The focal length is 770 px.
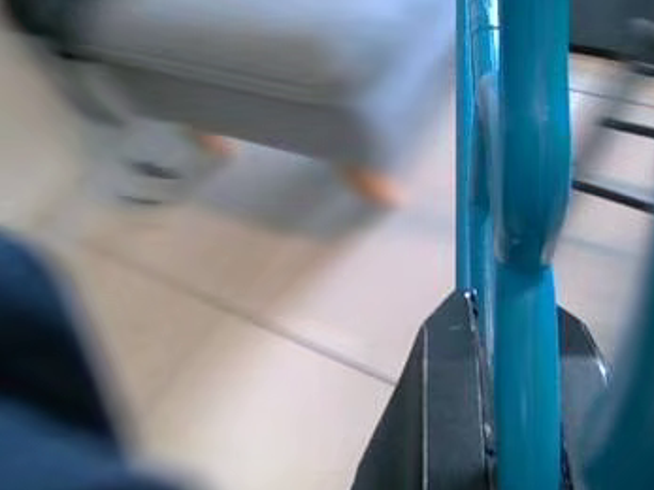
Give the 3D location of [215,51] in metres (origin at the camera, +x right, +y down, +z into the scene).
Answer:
(-0.121, -0.214, 0.858)

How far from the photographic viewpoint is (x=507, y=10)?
0.062 m

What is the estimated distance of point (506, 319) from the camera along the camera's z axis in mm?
69

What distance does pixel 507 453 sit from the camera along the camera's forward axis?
0.221 ft

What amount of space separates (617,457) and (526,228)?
21 mm

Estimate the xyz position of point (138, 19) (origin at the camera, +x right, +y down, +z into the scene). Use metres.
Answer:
(-0.218, -0.265, 0.919)

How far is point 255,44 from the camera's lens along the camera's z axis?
830 millimetres

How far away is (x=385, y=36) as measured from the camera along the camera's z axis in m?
0.893

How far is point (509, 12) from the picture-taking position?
62 mm

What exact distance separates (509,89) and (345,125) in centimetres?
83.9

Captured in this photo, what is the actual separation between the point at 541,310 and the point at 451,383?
1.3 centimetres

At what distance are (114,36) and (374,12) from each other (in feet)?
1.040

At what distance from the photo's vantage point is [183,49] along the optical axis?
0.883 m

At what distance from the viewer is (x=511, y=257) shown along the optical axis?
0.069m

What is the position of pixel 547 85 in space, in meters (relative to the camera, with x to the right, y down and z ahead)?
(0.019, -0.014, 0.063)

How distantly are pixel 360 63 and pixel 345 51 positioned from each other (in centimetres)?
3.3

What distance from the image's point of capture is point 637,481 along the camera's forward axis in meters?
0.063
